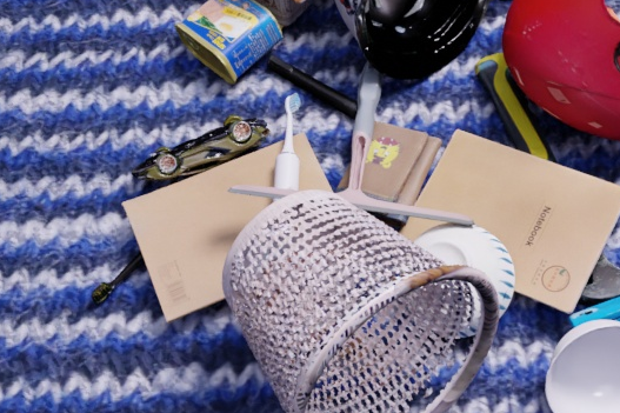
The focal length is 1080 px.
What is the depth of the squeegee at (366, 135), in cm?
116.6
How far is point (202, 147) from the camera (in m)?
1.170
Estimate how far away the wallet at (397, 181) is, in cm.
117.7
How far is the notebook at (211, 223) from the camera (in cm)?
113.8
